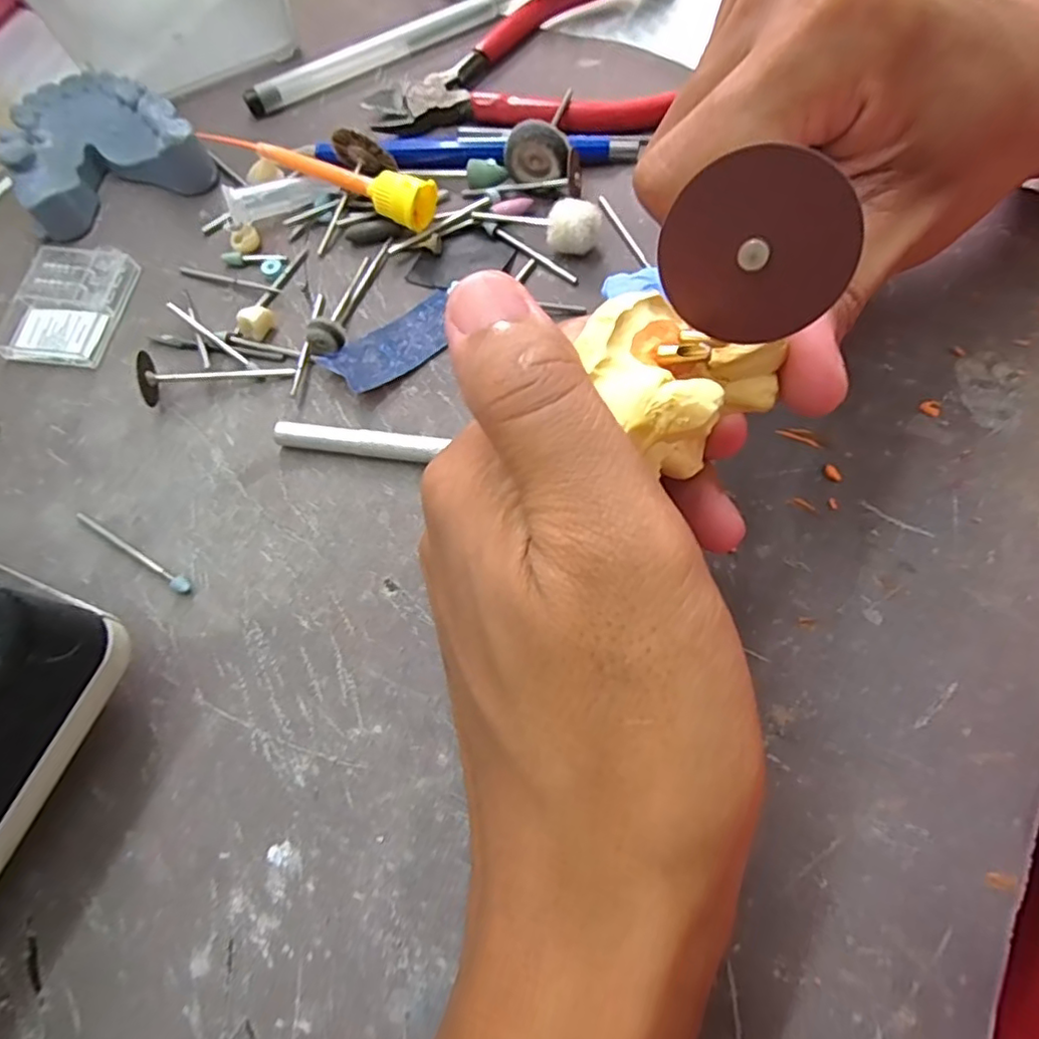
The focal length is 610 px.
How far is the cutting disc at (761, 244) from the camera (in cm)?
10.6
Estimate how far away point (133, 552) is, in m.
0.18
